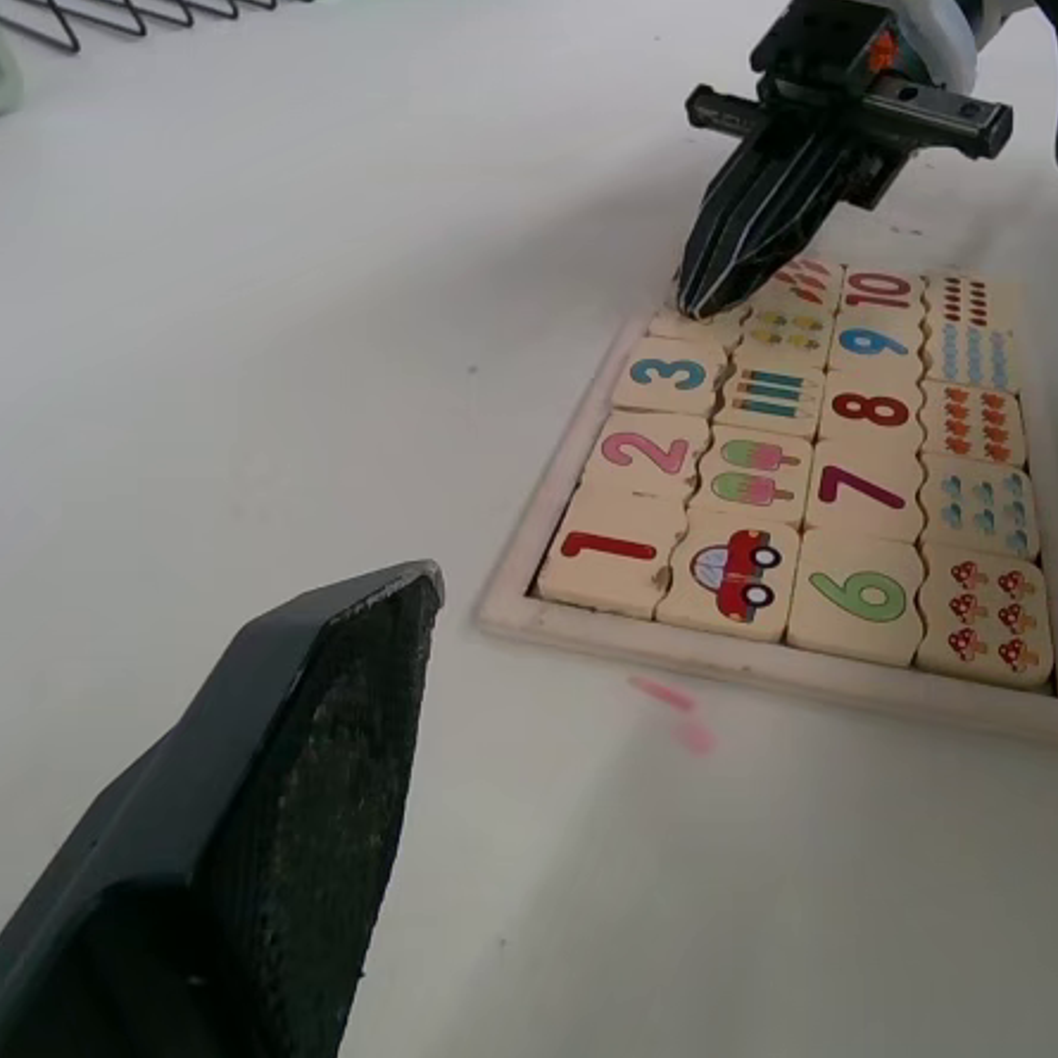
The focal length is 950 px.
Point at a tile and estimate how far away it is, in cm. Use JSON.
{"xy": [857, 581], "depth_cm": 21.1}
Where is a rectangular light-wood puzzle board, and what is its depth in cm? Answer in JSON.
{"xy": [800, 493], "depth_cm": 23.4}
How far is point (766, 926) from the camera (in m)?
0.15
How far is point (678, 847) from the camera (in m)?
0.16
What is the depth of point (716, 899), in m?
0.16
